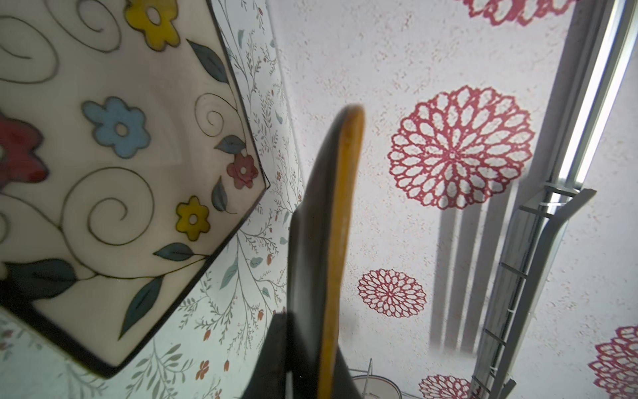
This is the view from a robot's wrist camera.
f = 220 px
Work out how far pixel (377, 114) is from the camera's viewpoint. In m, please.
0.405 m.

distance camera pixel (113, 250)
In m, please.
0.139 m.

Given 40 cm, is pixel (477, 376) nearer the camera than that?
No.

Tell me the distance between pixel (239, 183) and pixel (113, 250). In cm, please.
12.9 cm.

